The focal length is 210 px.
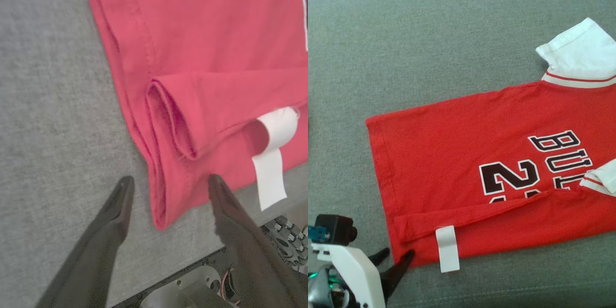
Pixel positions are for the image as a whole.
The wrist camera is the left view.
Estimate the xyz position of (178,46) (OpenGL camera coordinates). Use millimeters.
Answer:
(12, 52, -101)

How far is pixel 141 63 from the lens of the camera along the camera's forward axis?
0.093m

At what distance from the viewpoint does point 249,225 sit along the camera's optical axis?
0.242 feet

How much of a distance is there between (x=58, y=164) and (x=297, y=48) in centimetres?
16.5

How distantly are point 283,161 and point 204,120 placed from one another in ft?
0.285

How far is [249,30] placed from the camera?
118 millimetres

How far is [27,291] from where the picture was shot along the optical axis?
9.2 centimetres

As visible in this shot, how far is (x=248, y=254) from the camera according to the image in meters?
0.066

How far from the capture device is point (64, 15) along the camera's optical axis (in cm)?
8.4

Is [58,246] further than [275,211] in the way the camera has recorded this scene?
No

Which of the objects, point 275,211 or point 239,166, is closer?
point 239,166

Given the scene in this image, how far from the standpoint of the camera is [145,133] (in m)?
0.095

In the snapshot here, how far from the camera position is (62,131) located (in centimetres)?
8.8

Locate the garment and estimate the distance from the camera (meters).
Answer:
[221, 46], 0.111 meters

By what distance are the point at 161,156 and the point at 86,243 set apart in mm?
46

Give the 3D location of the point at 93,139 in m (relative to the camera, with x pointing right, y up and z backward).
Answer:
(-0.026, 0.006, -0.093)

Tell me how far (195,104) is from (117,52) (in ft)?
0.129

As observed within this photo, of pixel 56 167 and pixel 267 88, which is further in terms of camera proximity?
pixel 267 88
